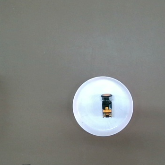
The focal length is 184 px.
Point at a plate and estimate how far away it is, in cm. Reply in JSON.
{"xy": [88, 116], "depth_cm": 58.4}
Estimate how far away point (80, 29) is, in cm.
54.9
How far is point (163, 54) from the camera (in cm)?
54.1
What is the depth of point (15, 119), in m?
0.609
